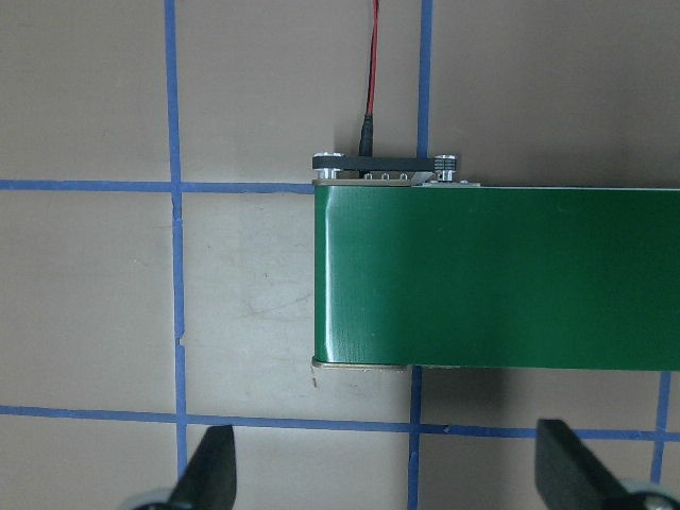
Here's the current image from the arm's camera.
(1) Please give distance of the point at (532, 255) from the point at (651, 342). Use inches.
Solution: 4.8 in
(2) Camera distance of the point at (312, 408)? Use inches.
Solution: 19.7 in
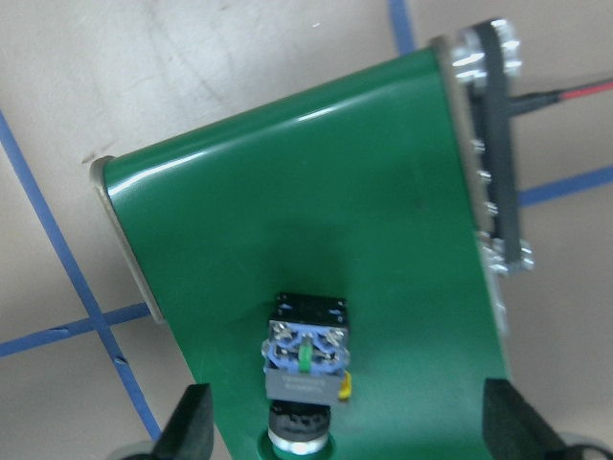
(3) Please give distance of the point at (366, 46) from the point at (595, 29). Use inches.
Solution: 4.6 in
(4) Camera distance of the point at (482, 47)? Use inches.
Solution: 6.7 in
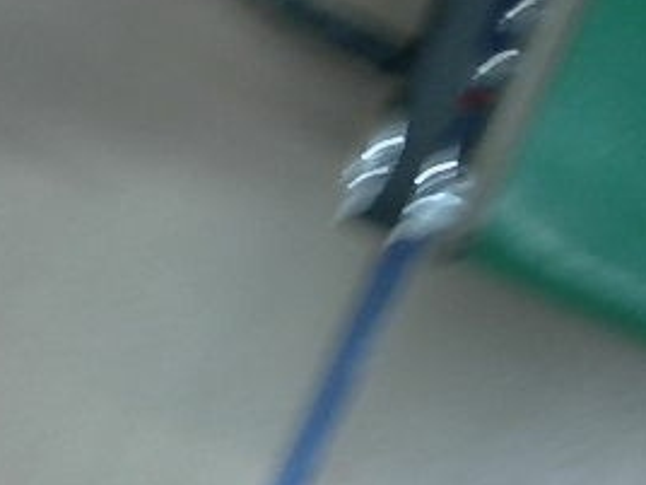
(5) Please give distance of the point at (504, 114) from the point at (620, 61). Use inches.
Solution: 1.1 in
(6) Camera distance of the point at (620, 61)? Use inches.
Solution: 9.6 in
